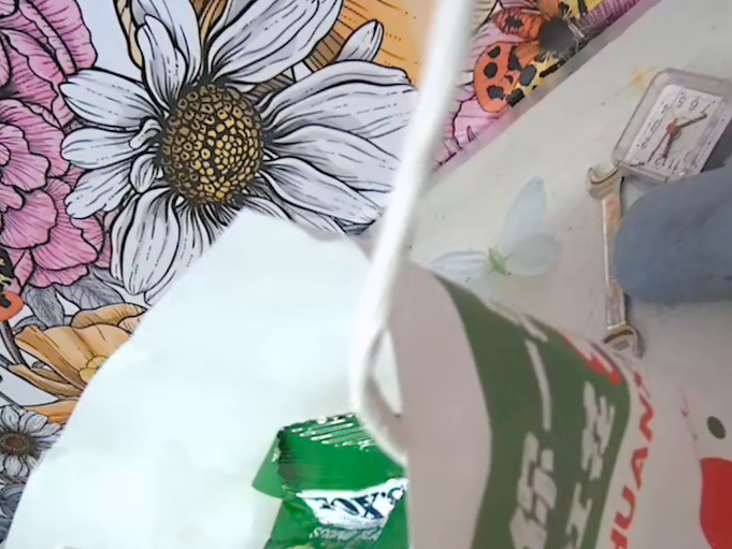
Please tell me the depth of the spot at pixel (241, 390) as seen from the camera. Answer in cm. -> As far as I can tell, the spot at pixel (241, 390) is 20.9 cm from the camera.
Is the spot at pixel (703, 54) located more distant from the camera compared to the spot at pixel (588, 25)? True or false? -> false
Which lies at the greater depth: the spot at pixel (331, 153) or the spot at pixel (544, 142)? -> Checking the spot at pixel (331, 153) against the spot at pixel (544, 142), the farther from the camera turns out to be the spot at pixel (331, 153).
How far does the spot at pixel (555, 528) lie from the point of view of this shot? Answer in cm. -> The distance from the camera to the spot at pixel (555, 528) is 9.8 cm.
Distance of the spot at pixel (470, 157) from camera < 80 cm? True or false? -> true
